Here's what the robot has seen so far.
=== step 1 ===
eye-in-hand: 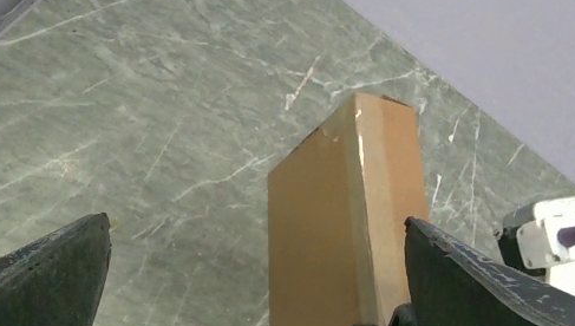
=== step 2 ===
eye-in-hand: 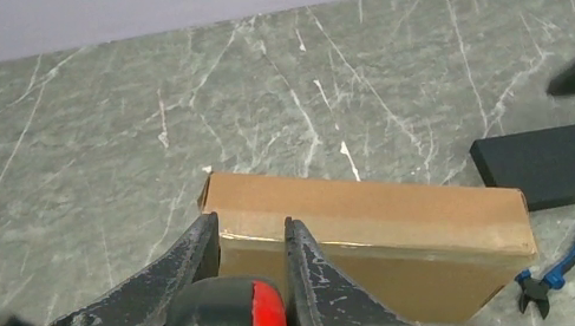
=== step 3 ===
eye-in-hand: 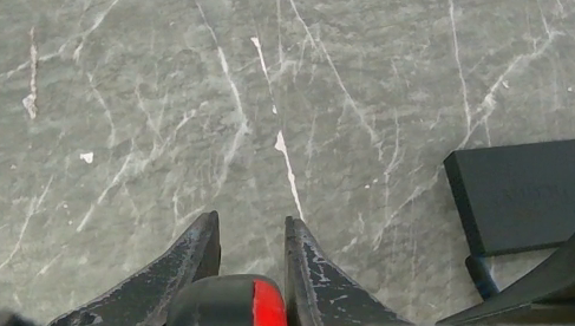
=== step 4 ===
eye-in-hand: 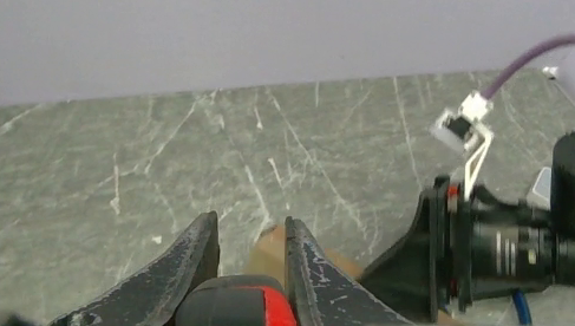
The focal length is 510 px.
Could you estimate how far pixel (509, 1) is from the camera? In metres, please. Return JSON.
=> {"answer_m": 0.877}
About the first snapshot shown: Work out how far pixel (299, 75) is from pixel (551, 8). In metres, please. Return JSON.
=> {"answer_m": 0.321}
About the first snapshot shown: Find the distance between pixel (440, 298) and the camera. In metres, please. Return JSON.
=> {"answer_m": 0.116}
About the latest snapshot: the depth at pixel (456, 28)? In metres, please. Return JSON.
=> {"answer_m": 0.891}
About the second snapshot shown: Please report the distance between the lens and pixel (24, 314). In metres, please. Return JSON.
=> {"answer_m": 0.537}
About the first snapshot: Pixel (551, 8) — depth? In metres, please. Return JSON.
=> {"answer_m": 0.631}
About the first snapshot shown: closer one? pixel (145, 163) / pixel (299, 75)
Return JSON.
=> {"answer": "pixel (145, 163)"}
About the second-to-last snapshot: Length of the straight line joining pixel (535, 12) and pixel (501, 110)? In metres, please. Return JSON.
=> {"answer_m": 0.156}
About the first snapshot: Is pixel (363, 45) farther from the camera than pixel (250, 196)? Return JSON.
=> {"answer": true}
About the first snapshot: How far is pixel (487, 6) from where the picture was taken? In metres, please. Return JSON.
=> {"answer_m": 0.661}
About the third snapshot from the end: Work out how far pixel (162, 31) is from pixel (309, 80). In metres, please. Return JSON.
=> {"answer_m": 0.248}
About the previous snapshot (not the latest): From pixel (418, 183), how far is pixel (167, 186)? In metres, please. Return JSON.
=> {"answer_m": 0.237}
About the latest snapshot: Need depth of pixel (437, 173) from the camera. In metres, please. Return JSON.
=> {"answer_m": 0.793}
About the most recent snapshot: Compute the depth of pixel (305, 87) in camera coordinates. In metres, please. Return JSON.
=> {"answer_m": 0.875}
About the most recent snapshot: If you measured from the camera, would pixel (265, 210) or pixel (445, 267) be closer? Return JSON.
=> {"answer": "pixel (445, 267)"}
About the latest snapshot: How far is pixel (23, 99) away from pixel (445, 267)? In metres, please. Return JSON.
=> {"answer_m": 0.660}
